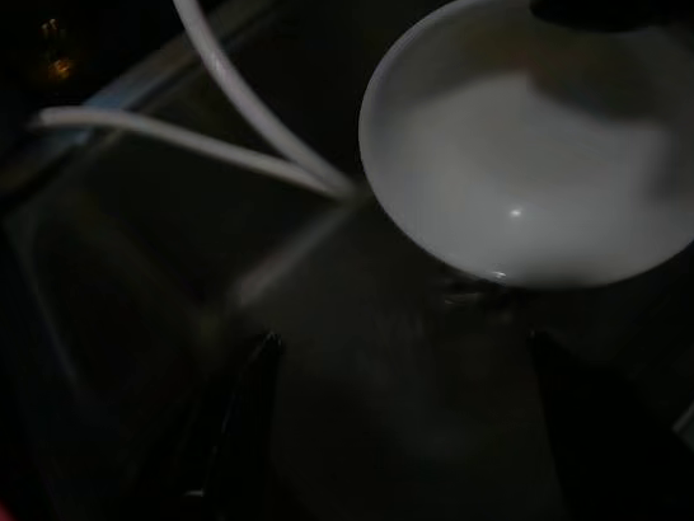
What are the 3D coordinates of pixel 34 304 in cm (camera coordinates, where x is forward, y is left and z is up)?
(28.2, 16.7, -2.4)

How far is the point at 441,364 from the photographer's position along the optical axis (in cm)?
38.2

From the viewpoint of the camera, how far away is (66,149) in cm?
34.2

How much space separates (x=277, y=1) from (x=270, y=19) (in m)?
0.01

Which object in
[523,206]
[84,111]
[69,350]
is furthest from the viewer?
[84,111]

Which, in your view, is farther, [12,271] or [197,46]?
[12,271]

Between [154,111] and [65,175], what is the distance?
0.07 metres

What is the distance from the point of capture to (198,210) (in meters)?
0.40

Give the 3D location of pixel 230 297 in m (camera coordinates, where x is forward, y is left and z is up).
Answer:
(0.439, 0.098, -0.032)

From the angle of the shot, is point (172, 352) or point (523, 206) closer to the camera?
point (523, 206)

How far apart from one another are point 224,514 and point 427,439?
0.31 m

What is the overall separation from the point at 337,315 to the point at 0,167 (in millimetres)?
252

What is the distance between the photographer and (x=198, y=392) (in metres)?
0.08

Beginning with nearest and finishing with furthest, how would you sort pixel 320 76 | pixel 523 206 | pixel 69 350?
pixel 523 206
pixel 69 350
pixel 320 76

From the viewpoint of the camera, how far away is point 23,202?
329 millimetres

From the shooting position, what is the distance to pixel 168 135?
35.8 cm

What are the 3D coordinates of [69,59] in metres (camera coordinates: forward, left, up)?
(0.360, 0.189, 0.137)

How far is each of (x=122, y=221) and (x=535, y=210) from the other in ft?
0.90

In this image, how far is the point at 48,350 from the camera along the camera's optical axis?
0.26 metres

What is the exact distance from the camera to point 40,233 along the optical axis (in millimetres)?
323

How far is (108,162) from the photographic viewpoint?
1.140 feet

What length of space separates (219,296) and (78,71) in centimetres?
19.1

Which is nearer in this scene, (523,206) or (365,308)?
(523,206)
